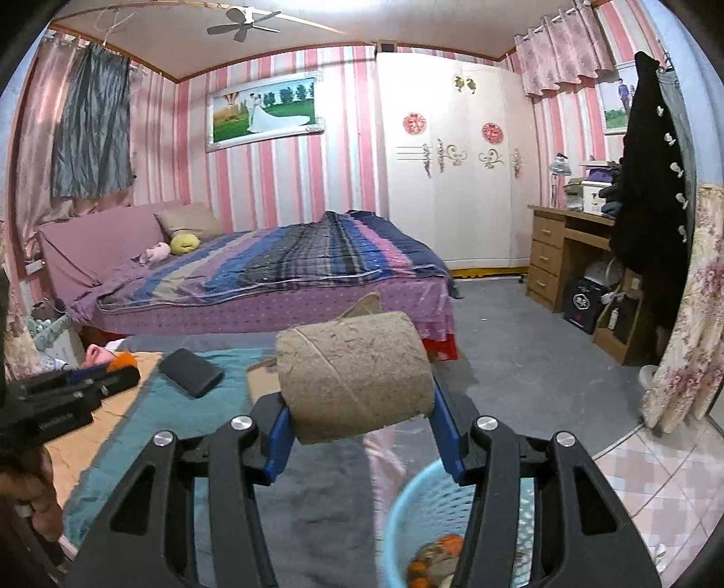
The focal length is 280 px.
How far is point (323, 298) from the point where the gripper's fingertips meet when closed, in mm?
890

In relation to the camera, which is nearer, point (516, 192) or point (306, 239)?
point (306, 239)

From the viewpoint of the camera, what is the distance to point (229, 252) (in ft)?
5.039

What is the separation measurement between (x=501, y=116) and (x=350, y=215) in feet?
5.963

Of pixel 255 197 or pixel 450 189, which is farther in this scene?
pixel 255 197

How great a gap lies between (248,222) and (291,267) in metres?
2.067

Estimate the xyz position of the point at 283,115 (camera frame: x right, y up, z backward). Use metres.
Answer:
(-0.833, 1.902, -2.391)

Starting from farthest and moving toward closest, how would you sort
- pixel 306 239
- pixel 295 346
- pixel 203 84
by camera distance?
pixel 203 84 > pixel 306 239 > pixel 295 346

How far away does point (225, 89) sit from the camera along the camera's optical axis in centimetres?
218.6

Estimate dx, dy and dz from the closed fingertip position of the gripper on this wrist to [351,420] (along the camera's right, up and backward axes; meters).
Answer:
(-0.005, -0.009, 0.034)

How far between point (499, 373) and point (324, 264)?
923 millimetres

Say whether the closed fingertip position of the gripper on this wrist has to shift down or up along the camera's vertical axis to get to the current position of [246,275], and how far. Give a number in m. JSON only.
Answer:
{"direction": "up", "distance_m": 0.126}

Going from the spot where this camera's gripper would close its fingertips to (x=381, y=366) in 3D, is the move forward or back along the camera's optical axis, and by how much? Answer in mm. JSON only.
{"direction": "back", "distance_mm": 28}

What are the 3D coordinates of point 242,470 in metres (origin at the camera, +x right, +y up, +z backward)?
(-0.030, -0.043, -0.055)

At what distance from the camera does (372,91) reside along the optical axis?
7.746 feet

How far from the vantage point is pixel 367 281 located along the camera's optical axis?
1002mm

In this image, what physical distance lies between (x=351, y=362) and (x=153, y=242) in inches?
107.35

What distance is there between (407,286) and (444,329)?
0.216 meters

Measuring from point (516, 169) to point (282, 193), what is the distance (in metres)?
2.372

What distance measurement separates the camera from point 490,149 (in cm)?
208.6

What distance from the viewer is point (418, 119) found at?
199.0 centimetres

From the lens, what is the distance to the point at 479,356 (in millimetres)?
1301

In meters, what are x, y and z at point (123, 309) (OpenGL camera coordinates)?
(-1.140, -0.057, -0.964)

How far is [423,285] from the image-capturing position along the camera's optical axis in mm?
1002

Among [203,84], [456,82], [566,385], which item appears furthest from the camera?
[203,84]

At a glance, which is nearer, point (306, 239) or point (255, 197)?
point (306, 239)

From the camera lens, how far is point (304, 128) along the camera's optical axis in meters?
2.462
